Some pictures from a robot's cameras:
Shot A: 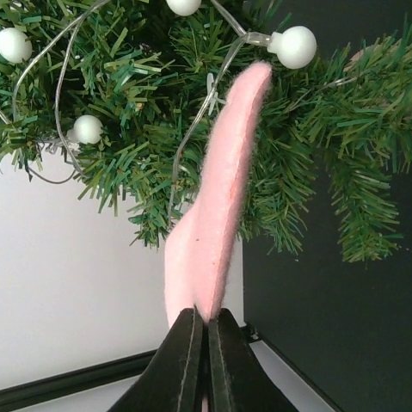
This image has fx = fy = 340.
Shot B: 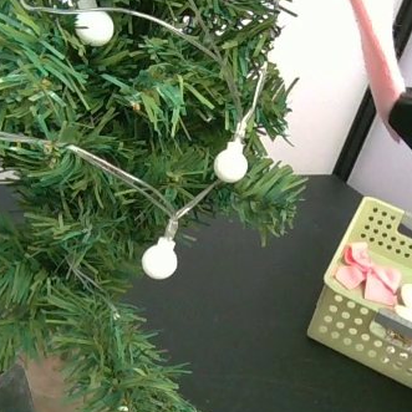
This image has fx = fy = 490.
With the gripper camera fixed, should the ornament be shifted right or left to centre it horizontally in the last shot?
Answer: right
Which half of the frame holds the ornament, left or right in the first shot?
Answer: left
